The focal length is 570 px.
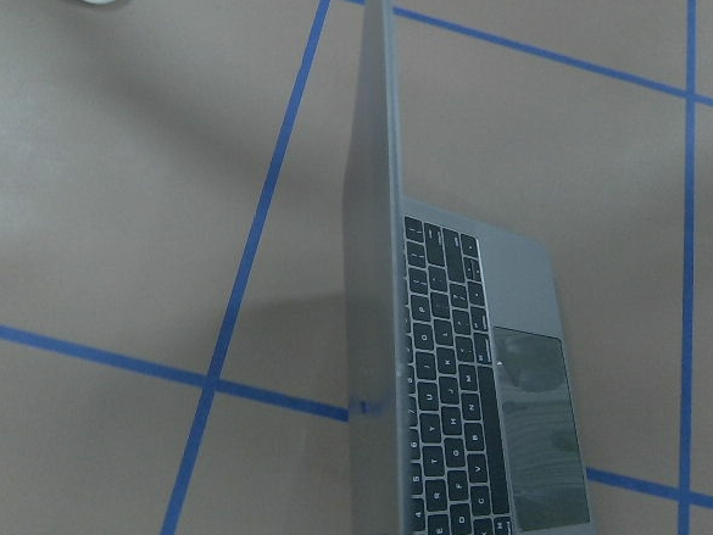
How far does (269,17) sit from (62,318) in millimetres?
343

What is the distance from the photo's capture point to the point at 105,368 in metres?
0.434

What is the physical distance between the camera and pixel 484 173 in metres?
0.537

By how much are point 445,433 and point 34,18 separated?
52.2 centimetres

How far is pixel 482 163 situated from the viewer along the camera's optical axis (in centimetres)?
54.0

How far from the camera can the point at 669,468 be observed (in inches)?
18.63

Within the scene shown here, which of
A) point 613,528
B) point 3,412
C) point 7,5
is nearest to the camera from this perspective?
point 3,412

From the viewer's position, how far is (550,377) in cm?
47.4

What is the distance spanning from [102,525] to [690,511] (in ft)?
1.502

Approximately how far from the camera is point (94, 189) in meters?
0.479

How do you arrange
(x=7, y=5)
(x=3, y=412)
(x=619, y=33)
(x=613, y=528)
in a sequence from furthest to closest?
(x=619, y=33)
(x=7, y=5)
(x=613, y=528)
(x=3, y=412)

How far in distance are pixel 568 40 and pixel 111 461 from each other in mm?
589

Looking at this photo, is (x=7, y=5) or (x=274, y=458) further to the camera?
(x=7, y=5)

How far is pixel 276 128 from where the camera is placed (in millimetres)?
520

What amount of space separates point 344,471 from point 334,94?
338 mm

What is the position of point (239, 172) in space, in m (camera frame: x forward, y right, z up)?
(0.501, -0.104, 0.085)

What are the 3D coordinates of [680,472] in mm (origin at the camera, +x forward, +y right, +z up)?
(473, 270, -170)

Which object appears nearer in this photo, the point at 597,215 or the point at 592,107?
the point at 597,215

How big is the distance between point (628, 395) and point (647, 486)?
7.4cm

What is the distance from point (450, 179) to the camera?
527 mm

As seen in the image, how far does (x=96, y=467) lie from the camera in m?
0.412

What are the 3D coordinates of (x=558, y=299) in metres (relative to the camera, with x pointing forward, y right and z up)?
(0.506, 0.180, -0.028)

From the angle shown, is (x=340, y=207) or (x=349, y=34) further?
(x=349, y=34)
